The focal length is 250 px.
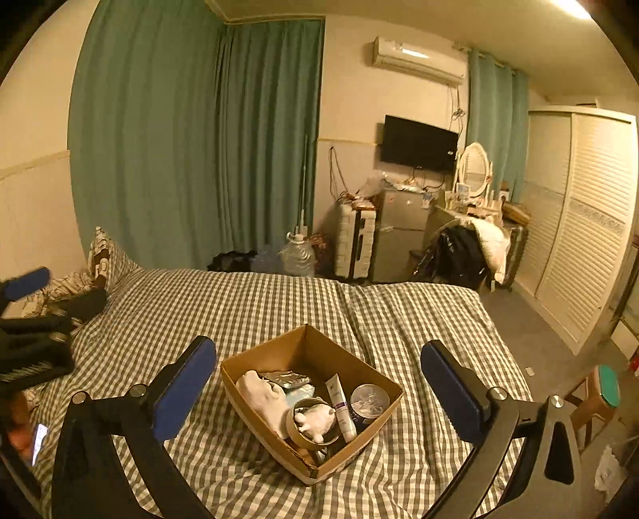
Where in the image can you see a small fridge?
(399, 236)

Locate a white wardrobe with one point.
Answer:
(578, 223)

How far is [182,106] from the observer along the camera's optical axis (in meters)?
1.226

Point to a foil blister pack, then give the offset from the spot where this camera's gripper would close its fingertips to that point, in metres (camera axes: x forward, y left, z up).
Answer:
[286, 377], offset (0.267, 0.059, -0.154)

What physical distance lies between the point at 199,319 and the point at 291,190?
185.2cm

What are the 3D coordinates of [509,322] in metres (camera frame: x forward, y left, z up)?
(1.634, -1.647, -0.472)

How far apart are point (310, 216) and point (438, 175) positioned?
1.289 meters

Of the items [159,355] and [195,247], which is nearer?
[159,355]

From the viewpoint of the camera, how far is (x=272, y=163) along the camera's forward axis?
2.048 metres

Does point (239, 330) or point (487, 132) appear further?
point (487, 132)

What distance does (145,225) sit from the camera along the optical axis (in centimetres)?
112.5

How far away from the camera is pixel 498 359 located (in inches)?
17.64

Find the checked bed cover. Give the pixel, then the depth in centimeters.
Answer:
(279,303), 63.4 centimeters

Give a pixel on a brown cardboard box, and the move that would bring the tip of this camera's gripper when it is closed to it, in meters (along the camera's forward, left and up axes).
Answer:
[361,369], offset (0.243, -0.067, -0.127)

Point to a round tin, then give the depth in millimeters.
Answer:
[369,400], 329 millimeters

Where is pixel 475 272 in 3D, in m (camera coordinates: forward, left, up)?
(1.120, -0.823, -0.024)

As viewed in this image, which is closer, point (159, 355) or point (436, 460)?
point (436, 460)

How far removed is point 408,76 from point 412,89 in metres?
0.142

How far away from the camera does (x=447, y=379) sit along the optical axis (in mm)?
82

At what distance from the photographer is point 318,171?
2086 millimetres

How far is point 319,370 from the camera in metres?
0.449

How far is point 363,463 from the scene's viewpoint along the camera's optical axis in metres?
0.281

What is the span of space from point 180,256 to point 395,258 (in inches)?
65.81
